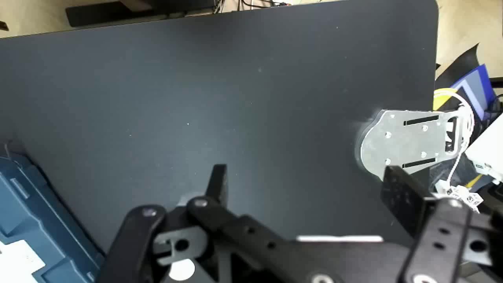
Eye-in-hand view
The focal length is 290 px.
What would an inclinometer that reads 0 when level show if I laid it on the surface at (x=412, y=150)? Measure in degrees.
4
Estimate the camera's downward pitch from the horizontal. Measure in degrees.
71
